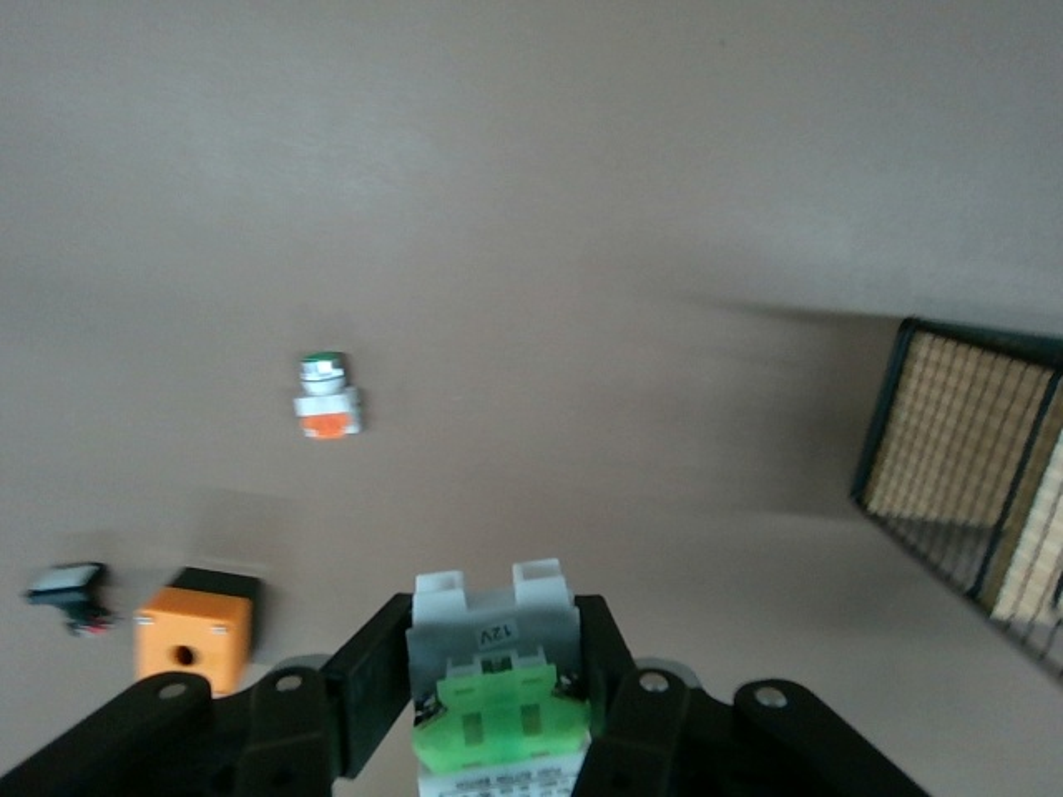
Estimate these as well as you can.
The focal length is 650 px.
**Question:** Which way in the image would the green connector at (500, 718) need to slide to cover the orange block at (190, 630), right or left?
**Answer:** Left.

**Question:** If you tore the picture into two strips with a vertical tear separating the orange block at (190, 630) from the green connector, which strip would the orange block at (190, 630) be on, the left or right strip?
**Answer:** Left.

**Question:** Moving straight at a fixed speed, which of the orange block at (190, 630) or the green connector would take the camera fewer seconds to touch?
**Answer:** The green connector.

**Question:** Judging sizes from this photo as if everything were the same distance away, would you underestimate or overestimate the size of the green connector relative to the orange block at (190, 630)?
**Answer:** Overestimate.

